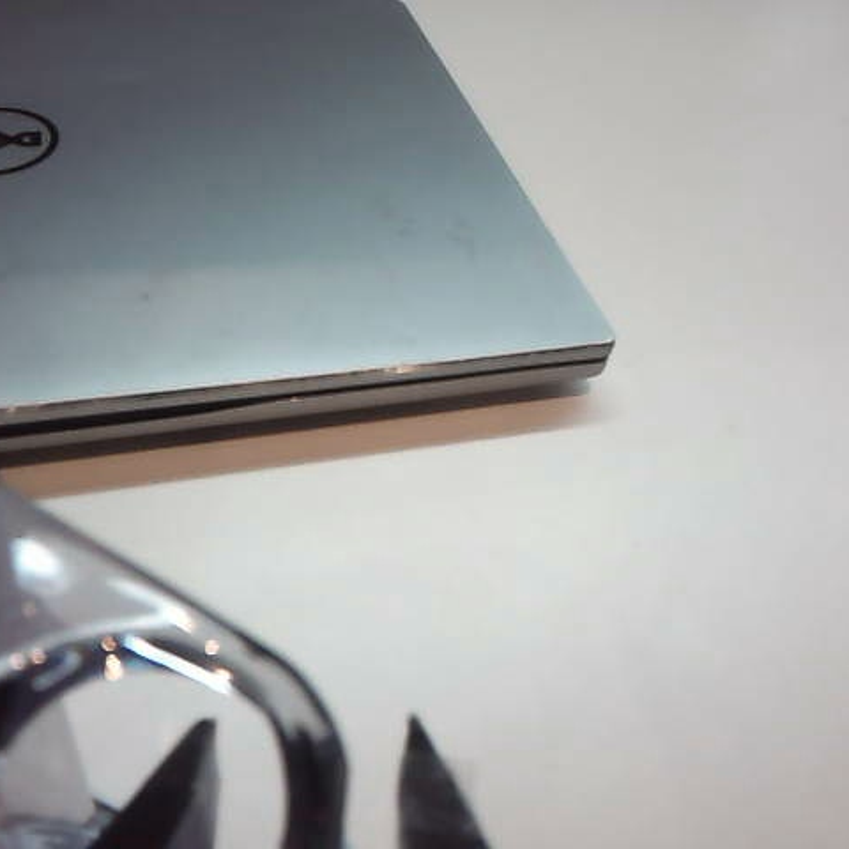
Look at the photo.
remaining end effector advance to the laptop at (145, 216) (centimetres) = 16.1
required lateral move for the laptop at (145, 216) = left
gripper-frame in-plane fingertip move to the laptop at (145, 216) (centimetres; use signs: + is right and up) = -6.1, 2.1
